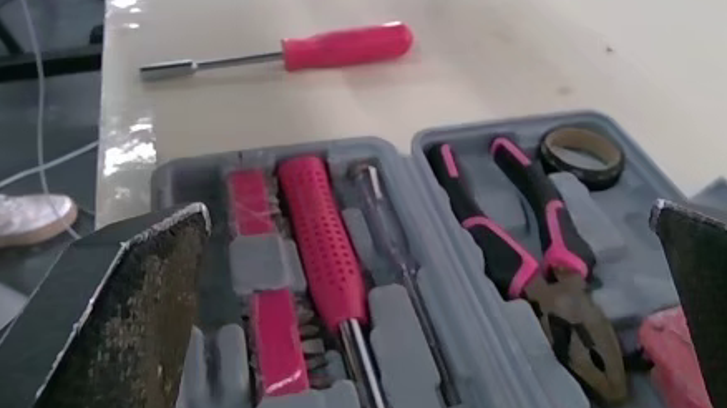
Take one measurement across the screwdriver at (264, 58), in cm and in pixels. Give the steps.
True size ≈ 17.4 cm
Edge pixels: (142, 76), (413, 38)
Apparent size = √((413 - 142)² + (76 - 38)²) = 274 px
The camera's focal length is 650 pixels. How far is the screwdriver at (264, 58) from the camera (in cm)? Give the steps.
Depth = focal length · true size / apparent size = 650 · 17.4 / 274 = 41.3 cm
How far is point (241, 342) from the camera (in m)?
0.245
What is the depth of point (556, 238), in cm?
28.2
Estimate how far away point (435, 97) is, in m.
0.398
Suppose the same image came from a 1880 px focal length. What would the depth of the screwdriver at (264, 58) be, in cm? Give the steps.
Depth = focal length · true size / apparent size = 1880 · 17.4 / 274 = 119.4 cm
